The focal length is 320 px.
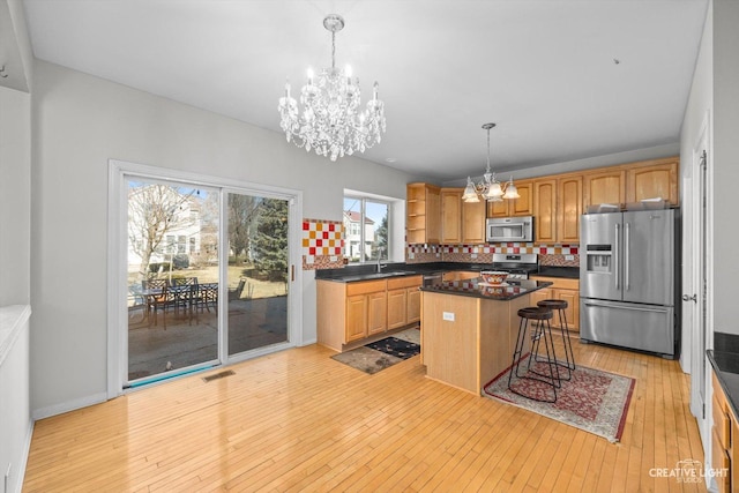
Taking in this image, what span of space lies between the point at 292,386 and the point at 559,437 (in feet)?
7.16

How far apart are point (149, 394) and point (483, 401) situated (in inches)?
115

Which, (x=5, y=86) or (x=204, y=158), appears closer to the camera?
(x=5, y=86)

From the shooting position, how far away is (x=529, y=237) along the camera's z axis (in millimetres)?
5145

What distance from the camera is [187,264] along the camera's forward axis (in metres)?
3.25

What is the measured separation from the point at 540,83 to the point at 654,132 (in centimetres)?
224

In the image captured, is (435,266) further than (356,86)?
Yes

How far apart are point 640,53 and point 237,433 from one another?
393 centimetres

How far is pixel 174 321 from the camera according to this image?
3.21 m

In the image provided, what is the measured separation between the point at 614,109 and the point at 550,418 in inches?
118

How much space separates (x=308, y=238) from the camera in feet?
13.7

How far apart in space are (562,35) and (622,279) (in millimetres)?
3205

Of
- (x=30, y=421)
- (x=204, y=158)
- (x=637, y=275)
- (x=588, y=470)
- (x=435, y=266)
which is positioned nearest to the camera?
(x=588, y=470)

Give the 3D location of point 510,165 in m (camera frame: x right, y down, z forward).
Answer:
(2.44, -1.40, 5.46)

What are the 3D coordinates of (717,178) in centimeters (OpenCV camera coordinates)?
(185, -36, 168)

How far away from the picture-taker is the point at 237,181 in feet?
11.4

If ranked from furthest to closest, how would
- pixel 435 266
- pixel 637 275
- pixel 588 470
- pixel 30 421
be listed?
pixel 435 266 > pixel 637 275 > pixel 30 421 > pixel 588 470

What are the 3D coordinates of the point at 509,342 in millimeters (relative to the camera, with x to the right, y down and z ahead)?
(1468, 1003, 3307)

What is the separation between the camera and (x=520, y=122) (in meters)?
3.57

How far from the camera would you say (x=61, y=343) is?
247cm

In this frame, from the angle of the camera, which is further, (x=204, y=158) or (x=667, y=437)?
(x=204, y=158)

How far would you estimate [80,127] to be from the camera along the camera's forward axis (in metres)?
2.54

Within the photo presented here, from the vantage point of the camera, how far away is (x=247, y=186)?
141 inches
